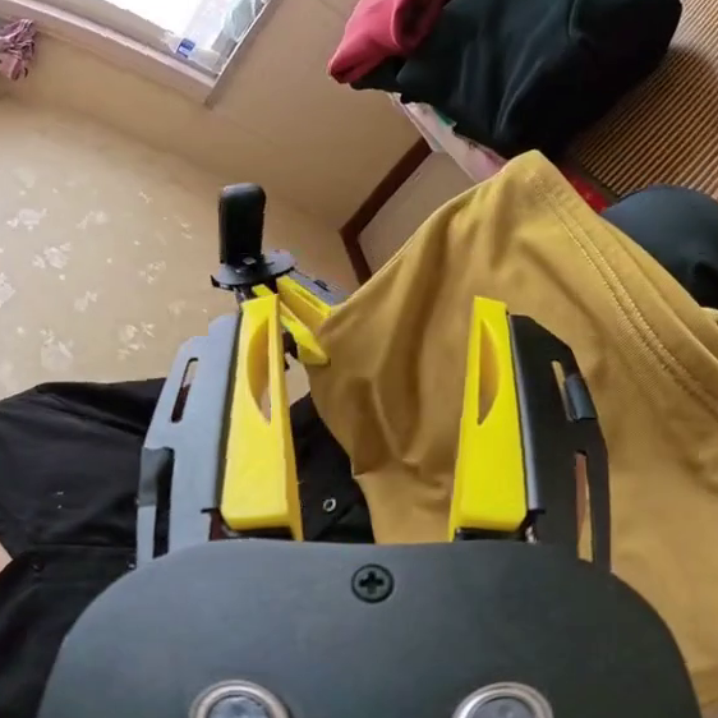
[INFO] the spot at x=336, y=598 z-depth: 0.048 m
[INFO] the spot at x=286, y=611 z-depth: 0.047 m
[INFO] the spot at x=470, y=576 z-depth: 0.049 m
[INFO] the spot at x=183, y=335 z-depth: 0.790 m
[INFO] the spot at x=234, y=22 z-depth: 0.888 m
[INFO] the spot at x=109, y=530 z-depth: 0.223 m
